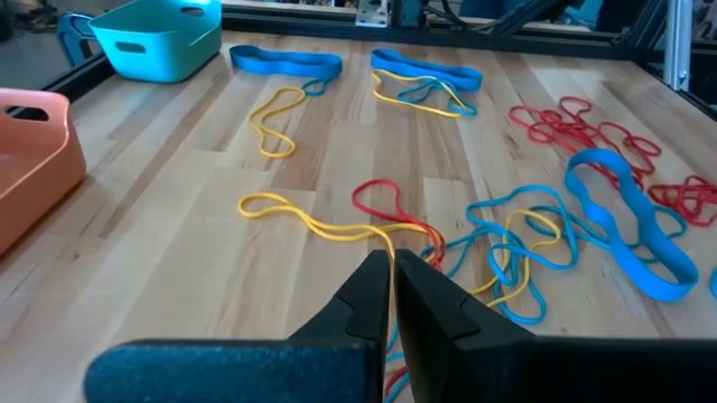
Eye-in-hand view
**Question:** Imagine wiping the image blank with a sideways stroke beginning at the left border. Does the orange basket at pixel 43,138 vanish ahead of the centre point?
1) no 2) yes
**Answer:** 2

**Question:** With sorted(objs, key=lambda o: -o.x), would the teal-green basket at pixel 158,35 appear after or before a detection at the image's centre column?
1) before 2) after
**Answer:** 2

